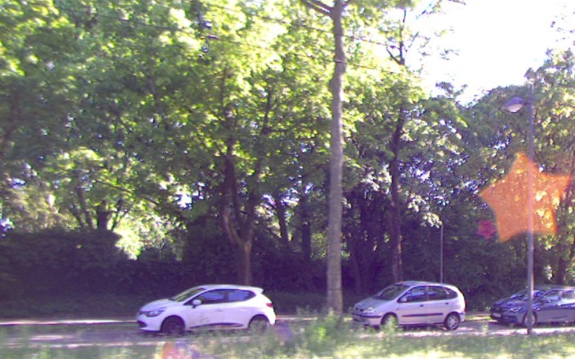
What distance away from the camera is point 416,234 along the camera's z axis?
36.2 meters

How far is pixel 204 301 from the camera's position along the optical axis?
21594 millimetres

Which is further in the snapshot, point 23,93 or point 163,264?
point 163,264

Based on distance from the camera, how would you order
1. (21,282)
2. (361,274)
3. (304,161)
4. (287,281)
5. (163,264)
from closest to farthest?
1. (304,161)
2. (21,282)
3. (163,264)
4. (287,281)
5. (361,274)

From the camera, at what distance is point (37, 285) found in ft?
100

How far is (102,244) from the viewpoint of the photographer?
30.2 meters

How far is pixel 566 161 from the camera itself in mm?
31038

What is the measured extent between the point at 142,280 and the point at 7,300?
18.0 ft

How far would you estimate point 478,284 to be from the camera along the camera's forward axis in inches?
1546

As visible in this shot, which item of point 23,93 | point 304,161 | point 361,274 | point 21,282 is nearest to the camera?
point 23,93

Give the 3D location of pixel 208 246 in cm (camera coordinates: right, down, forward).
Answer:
(-348, 294, 3316)

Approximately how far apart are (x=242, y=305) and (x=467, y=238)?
1796 centimetres

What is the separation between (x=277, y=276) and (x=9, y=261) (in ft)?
38.7

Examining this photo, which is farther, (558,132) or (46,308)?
(558,132)

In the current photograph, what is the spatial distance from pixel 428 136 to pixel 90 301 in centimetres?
1627

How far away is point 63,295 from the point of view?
30.1 meters

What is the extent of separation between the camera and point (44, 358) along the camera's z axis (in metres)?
11.0

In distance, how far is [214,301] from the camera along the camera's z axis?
21685mm

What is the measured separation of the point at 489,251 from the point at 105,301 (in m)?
19.3

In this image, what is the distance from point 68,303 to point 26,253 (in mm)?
2401

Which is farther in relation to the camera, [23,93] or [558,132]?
[558,132]

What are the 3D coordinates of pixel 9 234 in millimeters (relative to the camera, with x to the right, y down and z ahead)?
(-10600, 2170, 29692)

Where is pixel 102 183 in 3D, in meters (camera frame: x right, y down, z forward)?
(-6.52, 0.23, 27.31)
